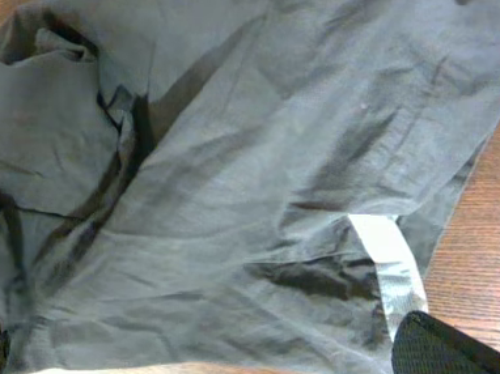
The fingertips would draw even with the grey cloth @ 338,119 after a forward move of 14 centimeters.
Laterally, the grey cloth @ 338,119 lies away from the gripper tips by 7 centimeters right.
